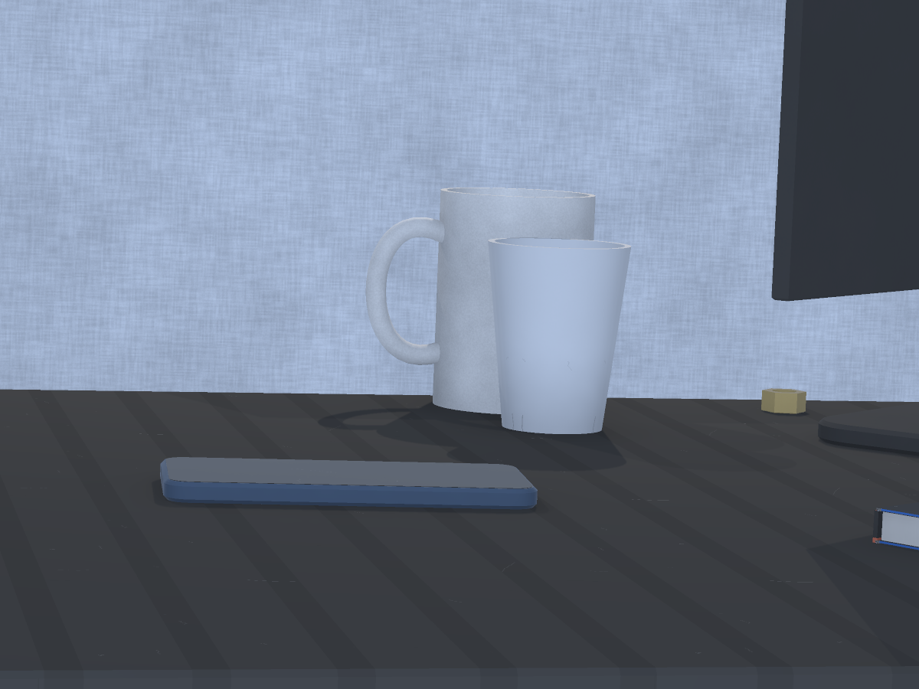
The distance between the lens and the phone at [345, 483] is 1.2 m.
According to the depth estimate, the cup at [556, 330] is 1.4 m from the camera.
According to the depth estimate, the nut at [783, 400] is 1.6 m from the camera.
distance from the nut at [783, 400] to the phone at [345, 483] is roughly 0.4 m
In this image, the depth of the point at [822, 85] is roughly 1.3 m.
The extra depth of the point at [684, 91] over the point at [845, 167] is 0.7 m.
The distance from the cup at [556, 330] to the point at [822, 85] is 0.2 m.
